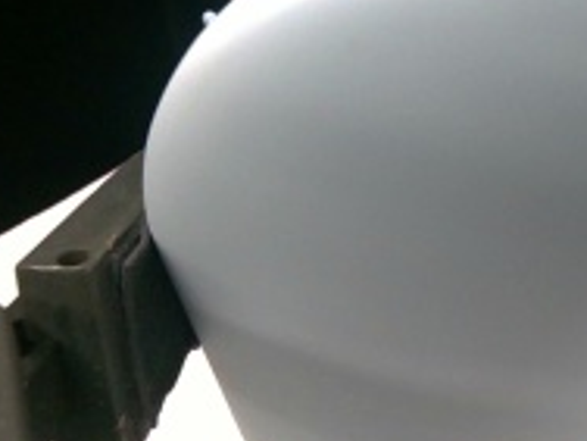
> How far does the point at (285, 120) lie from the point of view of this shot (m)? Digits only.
0.062
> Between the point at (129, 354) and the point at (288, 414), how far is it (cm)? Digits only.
2.2
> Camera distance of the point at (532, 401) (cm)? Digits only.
8.1
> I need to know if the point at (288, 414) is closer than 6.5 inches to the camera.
Yes
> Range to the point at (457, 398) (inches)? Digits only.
3.2
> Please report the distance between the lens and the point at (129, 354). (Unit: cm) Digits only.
8.0
